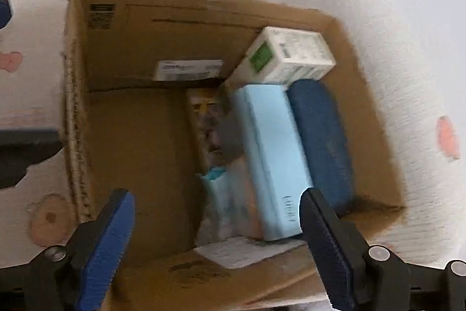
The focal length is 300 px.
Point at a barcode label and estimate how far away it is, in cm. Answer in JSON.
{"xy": [188, 70], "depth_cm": 35.9}
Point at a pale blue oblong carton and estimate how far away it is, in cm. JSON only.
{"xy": [275, 154], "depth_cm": 28.8}
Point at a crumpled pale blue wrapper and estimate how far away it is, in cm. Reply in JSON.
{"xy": [220, 199], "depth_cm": 32.9}
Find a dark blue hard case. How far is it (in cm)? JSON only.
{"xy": [322, 142], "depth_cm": 30.6}
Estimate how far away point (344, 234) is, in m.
0.084
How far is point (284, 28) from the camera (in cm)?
32.6
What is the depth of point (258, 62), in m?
0.323
